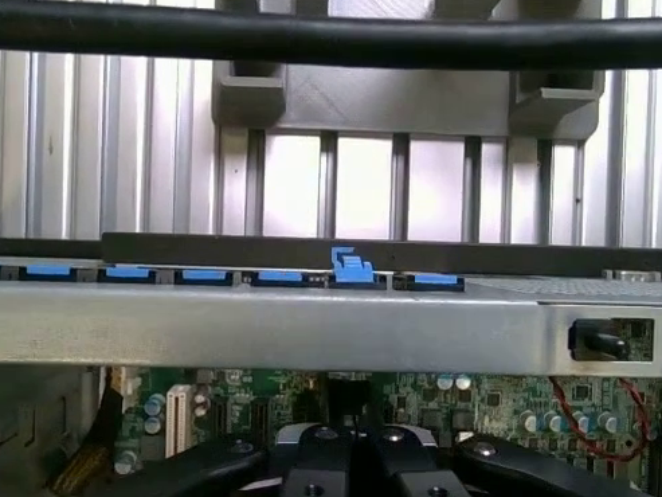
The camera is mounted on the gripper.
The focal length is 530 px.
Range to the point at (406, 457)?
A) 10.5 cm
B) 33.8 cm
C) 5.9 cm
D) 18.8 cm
A
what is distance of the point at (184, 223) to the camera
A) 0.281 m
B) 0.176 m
A
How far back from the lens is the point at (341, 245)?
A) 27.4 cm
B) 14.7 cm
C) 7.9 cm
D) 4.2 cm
A
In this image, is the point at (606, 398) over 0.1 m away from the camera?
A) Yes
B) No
A
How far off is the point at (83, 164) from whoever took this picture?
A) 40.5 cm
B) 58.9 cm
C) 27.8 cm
C
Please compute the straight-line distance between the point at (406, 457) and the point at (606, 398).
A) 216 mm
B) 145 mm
A
